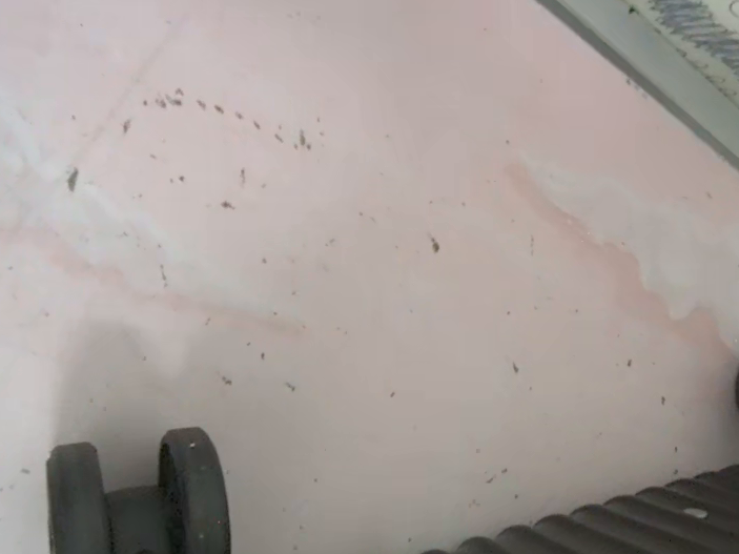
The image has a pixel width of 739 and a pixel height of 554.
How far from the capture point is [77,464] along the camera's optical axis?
0.622ft

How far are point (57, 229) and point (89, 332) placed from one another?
0.097 ft

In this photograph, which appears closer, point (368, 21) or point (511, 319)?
point (368, 21)

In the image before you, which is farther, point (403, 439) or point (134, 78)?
point (403, 439)

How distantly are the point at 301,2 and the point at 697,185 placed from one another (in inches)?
8.10

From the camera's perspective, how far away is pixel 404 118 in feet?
0.87

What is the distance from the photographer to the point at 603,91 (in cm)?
30.6

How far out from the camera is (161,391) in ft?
0.77

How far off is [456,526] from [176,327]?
13.5 cm

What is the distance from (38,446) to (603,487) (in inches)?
9.23

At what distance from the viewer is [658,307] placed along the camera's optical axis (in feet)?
1.07

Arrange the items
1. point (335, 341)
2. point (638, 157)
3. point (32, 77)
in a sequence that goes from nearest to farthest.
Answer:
point (32, 77) → point (335, 341) → point (638, 157)

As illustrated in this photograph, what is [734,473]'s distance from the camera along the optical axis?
334mm

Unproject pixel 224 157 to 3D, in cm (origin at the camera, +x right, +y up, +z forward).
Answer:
(-4.5, 3.5, 24.0)

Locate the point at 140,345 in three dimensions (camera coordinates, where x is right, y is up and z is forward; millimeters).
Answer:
(-70, -21, 231)

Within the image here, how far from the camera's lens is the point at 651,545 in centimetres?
24.7

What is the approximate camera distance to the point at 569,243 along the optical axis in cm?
30.1

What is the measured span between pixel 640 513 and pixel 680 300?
10.4 cm

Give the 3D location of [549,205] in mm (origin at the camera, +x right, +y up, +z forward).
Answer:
(77, 28, 296)

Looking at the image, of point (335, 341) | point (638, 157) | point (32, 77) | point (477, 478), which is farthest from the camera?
point (638, 157)

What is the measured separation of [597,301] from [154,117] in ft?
0.64

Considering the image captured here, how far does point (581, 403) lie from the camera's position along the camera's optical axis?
308mm

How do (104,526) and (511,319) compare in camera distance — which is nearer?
(104,526)
